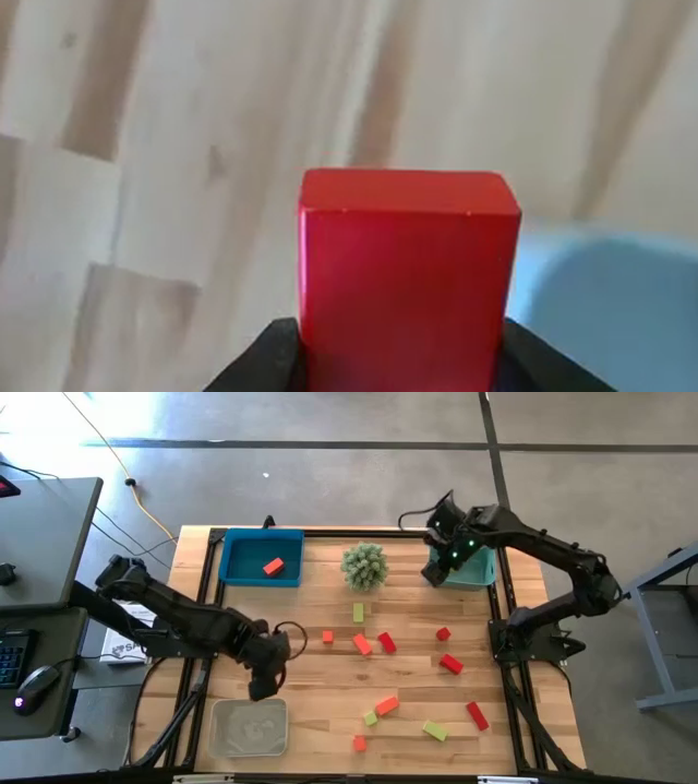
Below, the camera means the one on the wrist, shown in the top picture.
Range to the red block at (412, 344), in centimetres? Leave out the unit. 9.1
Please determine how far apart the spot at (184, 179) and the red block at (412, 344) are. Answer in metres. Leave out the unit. 0.171
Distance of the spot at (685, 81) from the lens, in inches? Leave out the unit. 10.8
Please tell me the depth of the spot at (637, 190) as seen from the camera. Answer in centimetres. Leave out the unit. 27.6
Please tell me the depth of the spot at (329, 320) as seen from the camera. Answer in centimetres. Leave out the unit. 9.0
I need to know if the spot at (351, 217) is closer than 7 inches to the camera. Yes.
